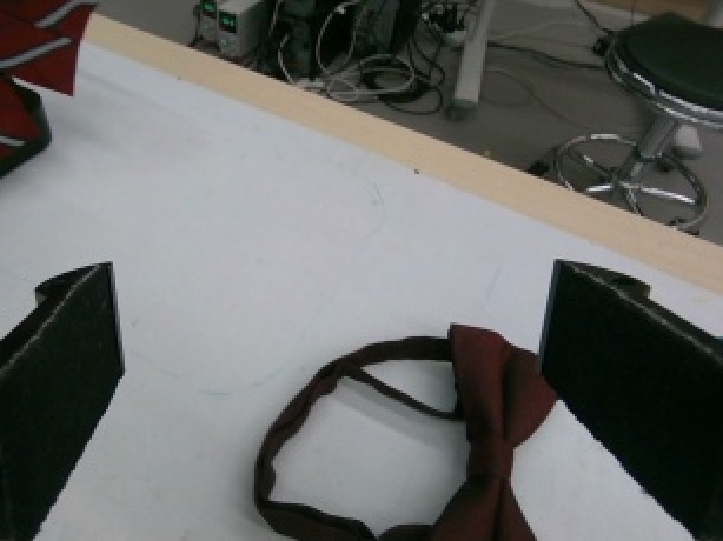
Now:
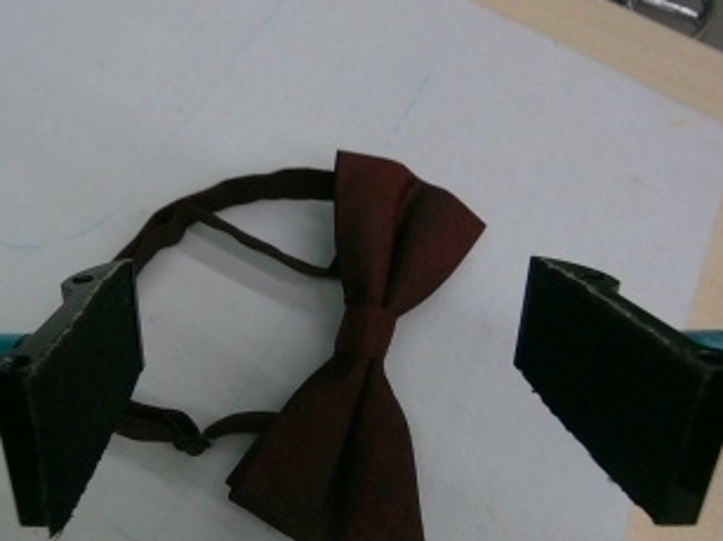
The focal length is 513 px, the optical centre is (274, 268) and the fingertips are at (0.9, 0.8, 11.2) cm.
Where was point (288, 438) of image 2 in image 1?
out of view
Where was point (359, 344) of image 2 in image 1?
[490, 467]
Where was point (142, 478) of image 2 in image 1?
out of view
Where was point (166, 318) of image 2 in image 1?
[329, 450]
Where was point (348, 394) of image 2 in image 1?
[488, 507]
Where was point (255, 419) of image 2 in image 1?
[415, 531]
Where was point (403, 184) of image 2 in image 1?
[501, 348]
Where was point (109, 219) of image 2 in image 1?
[278, 374]
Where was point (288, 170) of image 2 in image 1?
[413, 337]
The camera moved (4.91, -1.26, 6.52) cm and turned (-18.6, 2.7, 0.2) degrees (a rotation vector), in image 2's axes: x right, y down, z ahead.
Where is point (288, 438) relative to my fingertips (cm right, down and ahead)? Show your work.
Same point in image 1: out of view, so can't triangulate
Estimated depth ≈ 14.3 cm
Right of the camera = (x − centre x) × depth / focal length = (288 − 274) × 14.3 / 513 = 0.4 cm
Down from the camera = (y − centre y) × depth / focal length = (438 − 268) × 14.3 / 513 = 4.7 cm
Offset = (right, down, depth) − fingertips = (0.4, 4.7, 14.3) − (0.9, 0.8, 11.2) = (-0.5, 3.9, 3.1) cm
Is that point where the fingertips would close? no
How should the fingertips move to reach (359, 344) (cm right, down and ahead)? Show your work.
Same point in image 1: (490, 467)
Lens distortion: small
With the camera's turn undone = (490, 467) rotated by (18.6, -2.7, -0.2) degrees = (449, 289)
Disparity in x = 449 − 359 = 90 px
Pixels from centre = 449 − 274 = 175 px
Depth = (focal length × move right − pixels from centre × move ahead) / disparity = (513 × 4.91 − 175 × 6.52) / 90 = (2518.83 − 1141) / 90 = 1377.83 / 90 = 15.3 cm
Right of the camera = (x − centre x) × depth / focal length = (359 − 274) × 15.3 / 513 = 2.5 cm
Down from the camera = (y − centre y) × depth / focal length = (344 − 268) × 15.3 / 513 = 2.3 cm
Offset = (right, down, depth) − fingertips = (2.5, 2.3, 15.3) − (0.9, 0.8, 11.2) = (1.6, 1.5, 4.1) cm
Is that point where the fingertips would close? no
